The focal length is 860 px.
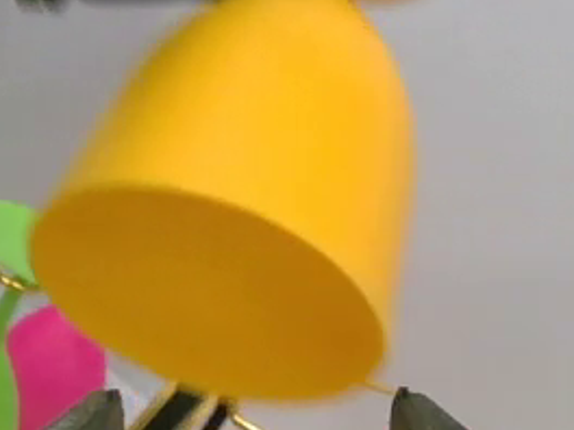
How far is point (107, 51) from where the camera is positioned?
0.772 metres

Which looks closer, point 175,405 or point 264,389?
point 264,389

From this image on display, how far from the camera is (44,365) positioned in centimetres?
50.1

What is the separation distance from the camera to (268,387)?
199 mm

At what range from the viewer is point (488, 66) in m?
0.647

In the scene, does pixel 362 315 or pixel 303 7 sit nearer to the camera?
pixel 362 315

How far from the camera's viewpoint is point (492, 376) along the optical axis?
67.0 centimetres

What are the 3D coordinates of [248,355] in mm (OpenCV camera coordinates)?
(-9, 32, 194)

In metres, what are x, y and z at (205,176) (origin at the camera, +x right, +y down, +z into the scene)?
(-0.016, -0.007, 0.170)

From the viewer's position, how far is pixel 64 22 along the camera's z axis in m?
0.786

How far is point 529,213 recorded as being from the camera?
0.647m

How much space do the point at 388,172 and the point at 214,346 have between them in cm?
5.7

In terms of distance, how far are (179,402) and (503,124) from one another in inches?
16.25

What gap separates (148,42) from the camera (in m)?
0.755

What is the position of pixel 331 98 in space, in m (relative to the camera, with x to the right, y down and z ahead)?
(0.010, -0.026, 0.198)

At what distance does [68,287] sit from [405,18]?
51.9cm

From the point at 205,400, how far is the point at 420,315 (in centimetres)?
39.2

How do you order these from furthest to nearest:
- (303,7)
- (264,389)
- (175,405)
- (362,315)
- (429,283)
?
(429,283)
(175,405)
(303,7)
(264,389)
(362,315)

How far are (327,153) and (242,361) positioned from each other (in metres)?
0.052

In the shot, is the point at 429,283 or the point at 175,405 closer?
the point at 175,405

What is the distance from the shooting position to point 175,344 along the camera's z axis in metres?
0.198

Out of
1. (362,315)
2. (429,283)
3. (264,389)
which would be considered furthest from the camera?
(429,283)

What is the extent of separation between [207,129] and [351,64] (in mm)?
49
